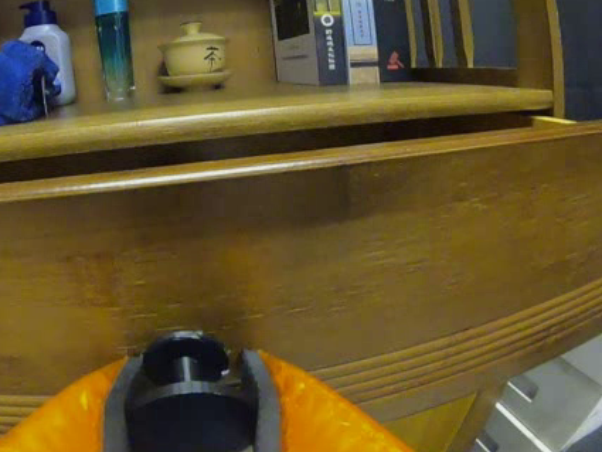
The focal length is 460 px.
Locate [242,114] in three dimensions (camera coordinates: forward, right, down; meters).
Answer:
(0.229, -0.028, -0.065)

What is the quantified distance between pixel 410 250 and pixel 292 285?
44 mm

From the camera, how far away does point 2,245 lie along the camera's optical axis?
0.116 meters

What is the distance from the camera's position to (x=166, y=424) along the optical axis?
0.364ft

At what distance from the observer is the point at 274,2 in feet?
1.703

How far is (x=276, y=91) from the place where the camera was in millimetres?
382

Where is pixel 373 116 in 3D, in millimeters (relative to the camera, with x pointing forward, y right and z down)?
(248, 42, -67)

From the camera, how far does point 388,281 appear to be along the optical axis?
0.162 meters

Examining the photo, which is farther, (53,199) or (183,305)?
(183,305)

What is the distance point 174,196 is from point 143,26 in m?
0.493

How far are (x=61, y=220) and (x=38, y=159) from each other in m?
0.128

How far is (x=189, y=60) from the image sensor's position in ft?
1.518

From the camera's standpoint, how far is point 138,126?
0.214 meters

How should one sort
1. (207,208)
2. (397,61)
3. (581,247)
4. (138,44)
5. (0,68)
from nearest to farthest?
1. (207,208)
2. (581,247)
3. (0,68)
4. (397,61)
5. (138,44)

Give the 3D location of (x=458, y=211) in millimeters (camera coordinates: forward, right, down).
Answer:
(161, 57, -5)

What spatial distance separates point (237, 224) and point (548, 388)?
47.5 cm

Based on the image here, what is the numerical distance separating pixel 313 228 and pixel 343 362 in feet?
0.213

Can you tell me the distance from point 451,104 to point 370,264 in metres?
0.160

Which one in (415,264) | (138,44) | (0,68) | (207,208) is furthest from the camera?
(138,44)

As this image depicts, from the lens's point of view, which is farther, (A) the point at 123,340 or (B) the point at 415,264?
(B) the point at 415,264

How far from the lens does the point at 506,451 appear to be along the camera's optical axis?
0.471 meters

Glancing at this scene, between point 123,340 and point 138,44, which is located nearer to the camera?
point 123,340

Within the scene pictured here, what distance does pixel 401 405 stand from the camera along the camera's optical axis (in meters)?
0.185
